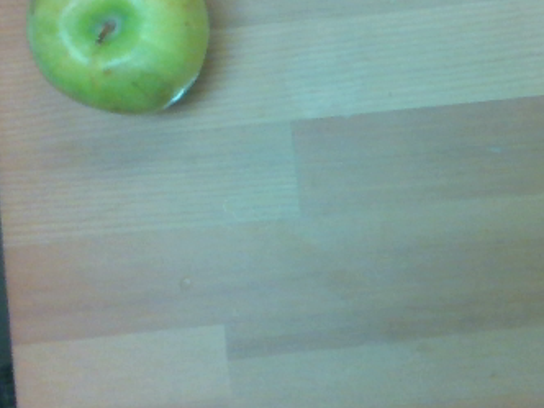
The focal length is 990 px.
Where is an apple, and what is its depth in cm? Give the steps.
Position in the image: (118, 12)
Edges: (28, 25), (207, 25)
Apparent span = 207 - 28 = 179 px
Physical span: about 6.9 cm
Distance = focal length * physical span / apparent span = 990 * 6.9 / 179 = 38.2 cm
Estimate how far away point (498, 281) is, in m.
0.431
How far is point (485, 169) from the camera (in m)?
0.433
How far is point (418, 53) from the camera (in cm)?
43.6
